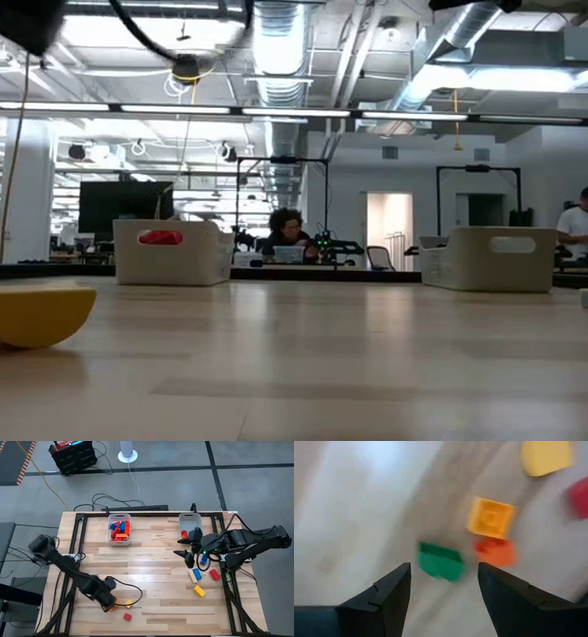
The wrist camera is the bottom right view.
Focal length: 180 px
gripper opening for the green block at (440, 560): 3.3 cm.
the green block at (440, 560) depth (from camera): 17.3 cm.
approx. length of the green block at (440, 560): 4.7 cm.
